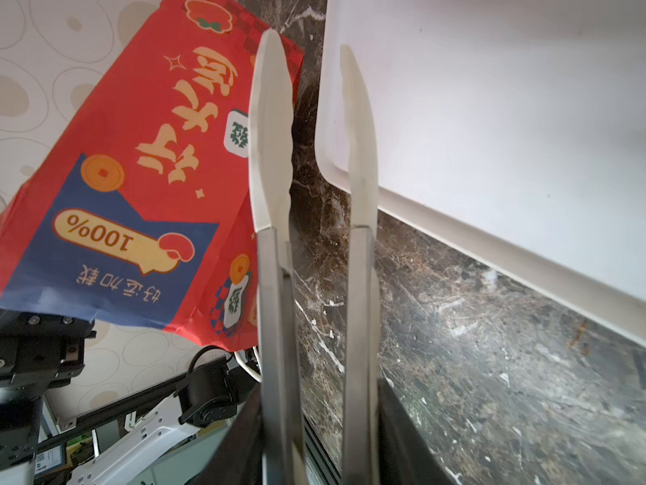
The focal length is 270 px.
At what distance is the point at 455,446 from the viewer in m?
0.208

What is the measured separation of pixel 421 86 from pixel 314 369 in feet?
1.120

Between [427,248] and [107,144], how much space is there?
22.2 centimetres

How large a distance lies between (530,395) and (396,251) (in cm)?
11.8

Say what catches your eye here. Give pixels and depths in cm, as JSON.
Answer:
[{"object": "red paper bag", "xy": [136, 168], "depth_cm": 17.6}, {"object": "white tray", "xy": [523, 125], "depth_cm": 13.8}]

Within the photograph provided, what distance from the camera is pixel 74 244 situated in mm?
159

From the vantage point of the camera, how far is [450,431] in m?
0.209

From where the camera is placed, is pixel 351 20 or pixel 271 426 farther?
pixel 351 20

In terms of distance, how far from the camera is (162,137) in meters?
0.184

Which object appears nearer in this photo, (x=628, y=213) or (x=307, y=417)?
(x=628, y=213)

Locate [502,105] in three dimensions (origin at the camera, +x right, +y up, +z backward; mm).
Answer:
(96, 68, -144)

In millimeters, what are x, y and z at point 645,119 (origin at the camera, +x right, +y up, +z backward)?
(127, 45, -106)

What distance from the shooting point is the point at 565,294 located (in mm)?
136

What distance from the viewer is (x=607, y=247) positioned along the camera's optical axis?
0.397 ft

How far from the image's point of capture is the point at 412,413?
0.790 ft

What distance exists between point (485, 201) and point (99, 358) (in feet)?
2.854

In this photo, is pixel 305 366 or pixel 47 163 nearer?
pixel 47 163

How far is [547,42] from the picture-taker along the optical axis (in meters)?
0.125
